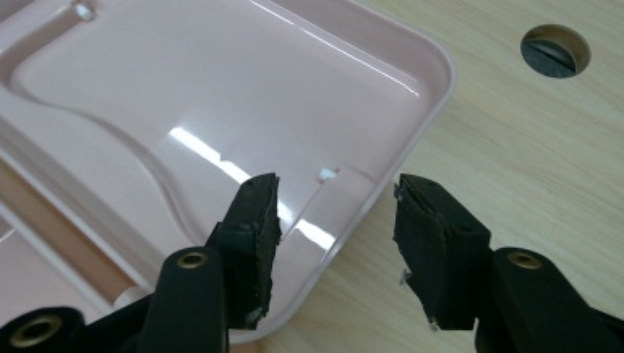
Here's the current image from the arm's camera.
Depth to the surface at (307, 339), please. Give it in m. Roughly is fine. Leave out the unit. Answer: 0.22
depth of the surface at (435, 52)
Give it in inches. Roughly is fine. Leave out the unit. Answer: 6
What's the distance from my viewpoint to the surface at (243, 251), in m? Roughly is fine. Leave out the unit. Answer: 0.07
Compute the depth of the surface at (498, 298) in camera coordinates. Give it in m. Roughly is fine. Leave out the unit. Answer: 0.06
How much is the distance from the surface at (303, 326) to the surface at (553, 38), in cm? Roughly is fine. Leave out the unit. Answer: 30
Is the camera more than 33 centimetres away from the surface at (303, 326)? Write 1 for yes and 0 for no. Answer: 0
